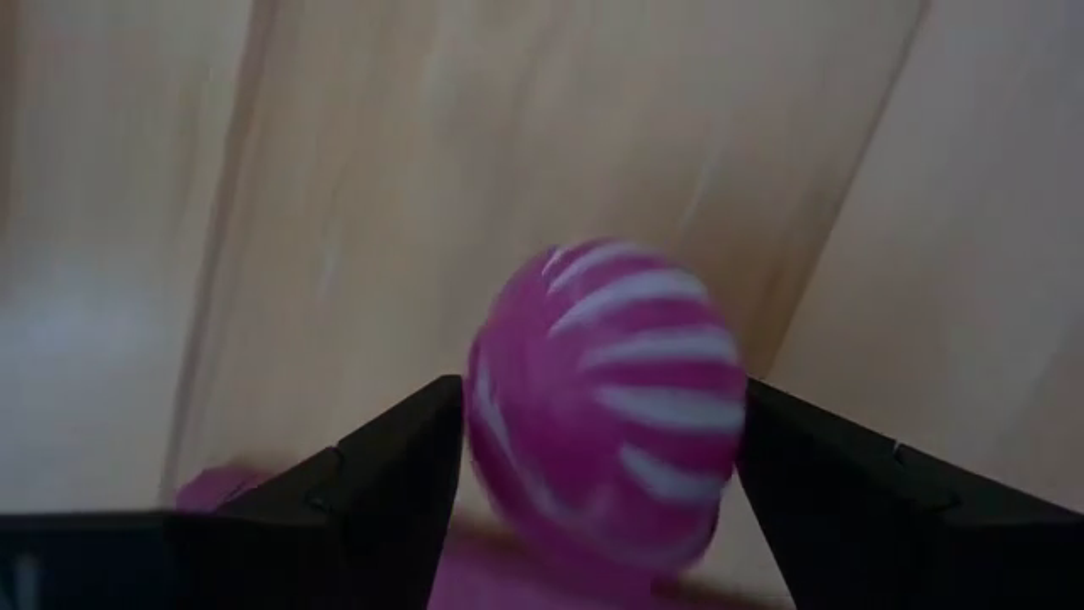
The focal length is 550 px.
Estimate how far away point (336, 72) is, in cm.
12.6
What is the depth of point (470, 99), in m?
0.121
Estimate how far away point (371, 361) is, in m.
0.136
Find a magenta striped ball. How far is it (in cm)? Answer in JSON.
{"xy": [603, 392], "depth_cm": 8.2}
